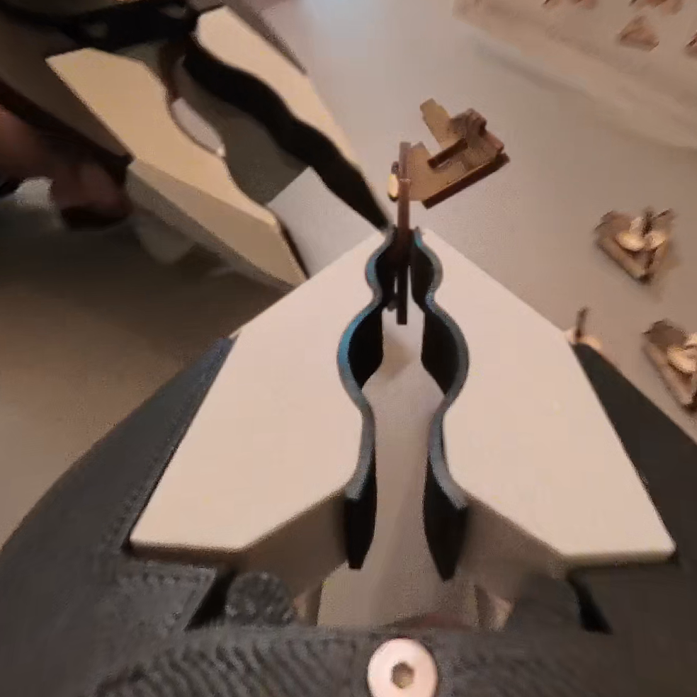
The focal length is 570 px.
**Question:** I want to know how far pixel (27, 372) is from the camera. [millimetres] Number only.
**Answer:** 244

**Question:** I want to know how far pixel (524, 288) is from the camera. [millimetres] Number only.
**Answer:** 227

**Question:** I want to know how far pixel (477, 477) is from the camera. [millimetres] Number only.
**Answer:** 73

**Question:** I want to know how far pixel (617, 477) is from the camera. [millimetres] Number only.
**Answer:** 71

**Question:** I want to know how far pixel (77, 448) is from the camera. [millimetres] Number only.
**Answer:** 221

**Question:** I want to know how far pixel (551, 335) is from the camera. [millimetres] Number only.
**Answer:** 94

